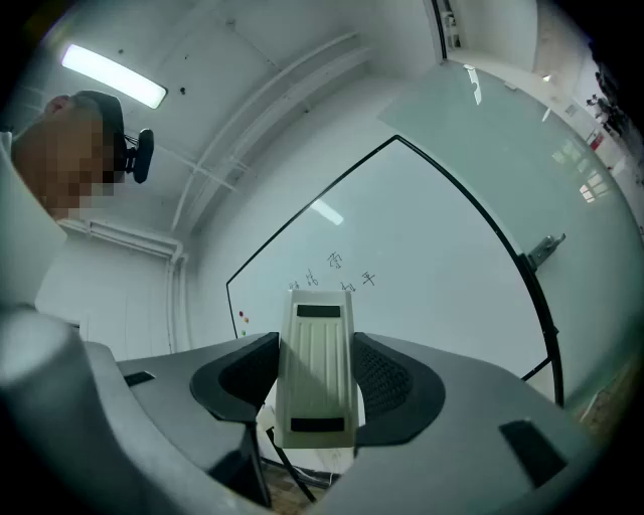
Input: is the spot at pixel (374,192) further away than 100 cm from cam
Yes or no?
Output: No.
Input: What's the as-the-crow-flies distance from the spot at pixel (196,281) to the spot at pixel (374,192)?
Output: 263.1 cm.
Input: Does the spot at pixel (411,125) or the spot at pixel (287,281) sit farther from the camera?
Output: The spot at pixel (411,125).
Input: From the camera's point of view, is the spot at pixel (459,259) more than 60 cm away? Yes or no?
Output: No.
